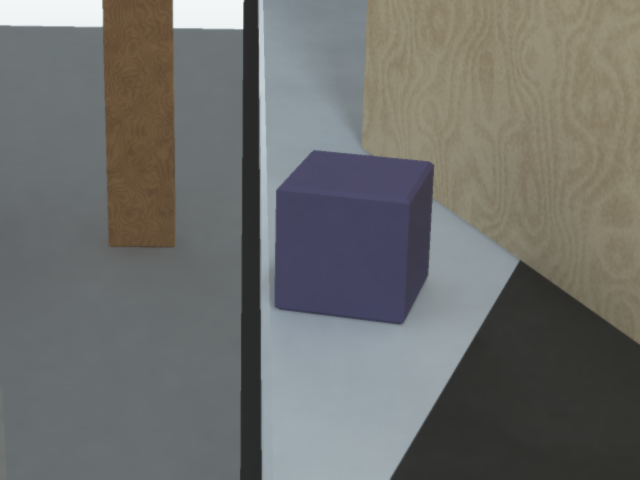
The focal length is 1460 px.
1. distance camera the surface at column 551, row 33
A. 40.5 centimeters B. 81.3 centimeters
A
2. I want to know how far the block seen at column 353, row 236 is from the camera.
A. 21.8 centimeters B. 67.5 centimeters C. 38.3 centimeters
C
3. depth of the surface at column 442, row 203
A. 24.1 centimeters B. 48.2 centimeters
B
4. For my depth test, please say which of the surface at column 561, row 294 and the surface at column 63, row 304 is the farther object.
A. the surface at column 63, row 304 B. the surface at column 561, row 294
A
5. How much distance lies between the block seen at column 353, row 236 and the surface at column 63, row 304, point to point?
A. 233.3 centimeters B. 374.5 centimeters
A
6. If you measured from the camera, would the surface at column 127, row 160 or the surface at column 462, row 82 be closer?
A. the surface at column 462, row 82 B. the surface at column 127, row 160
A
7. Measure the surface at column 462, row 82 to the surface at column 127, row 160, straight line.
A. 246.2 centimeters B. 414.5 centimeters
A
